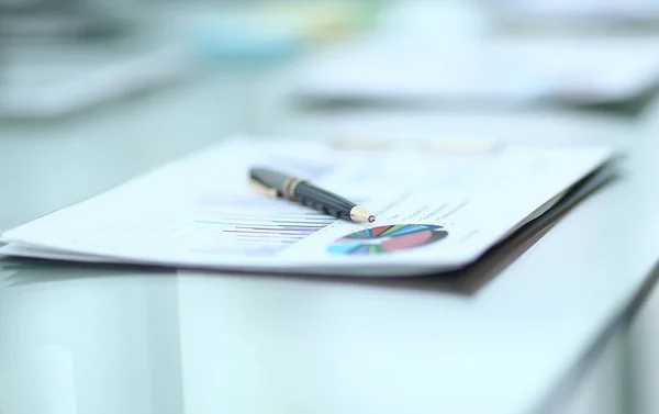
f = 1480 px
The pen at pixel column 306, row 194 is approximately one centimetre in width.
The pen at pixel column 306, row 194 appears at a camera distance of seventy-five centimetres.
